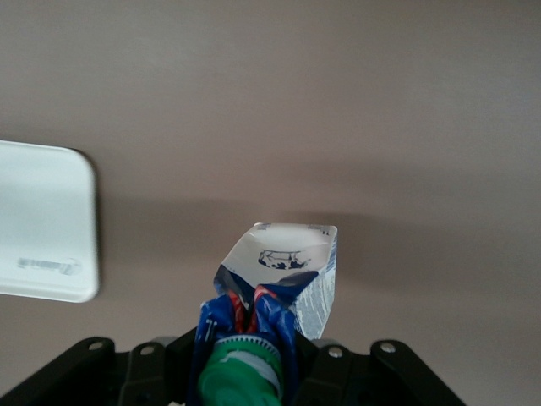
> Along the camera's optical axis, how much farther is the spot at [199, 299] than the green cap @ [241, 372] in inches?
14.5
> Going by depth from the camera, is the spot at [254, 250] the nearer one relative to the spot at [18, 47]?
yes
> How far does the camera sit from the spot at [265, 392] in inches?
3.8
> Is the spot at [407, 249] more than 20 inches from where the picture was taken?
no
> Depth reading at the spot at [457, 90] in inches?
14.7
